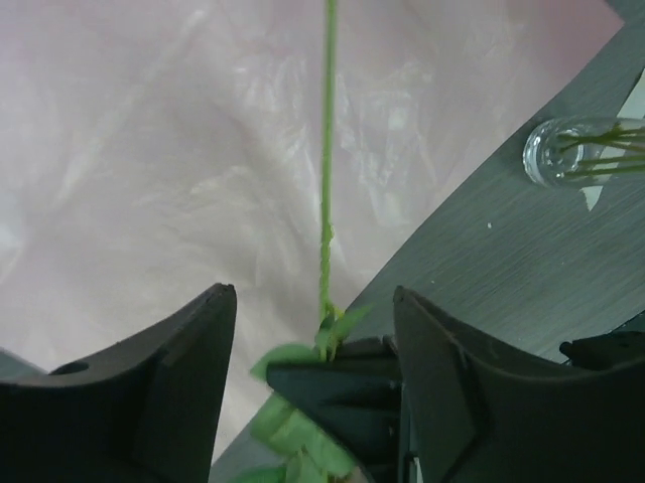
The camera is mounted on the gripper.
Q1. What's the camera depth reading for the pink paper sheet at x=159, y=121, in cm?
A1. 33.9 cm

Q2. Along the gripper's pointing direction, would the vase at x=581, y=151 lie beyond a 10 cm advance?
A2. Yep

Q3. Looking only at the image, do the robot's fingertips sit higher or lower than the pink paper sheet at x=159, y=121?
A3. Lower

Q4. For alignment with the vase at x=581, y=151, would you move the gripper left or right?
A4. Right

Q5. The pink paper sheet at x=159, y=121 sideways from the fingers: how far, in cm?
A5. Left 13.6 cm

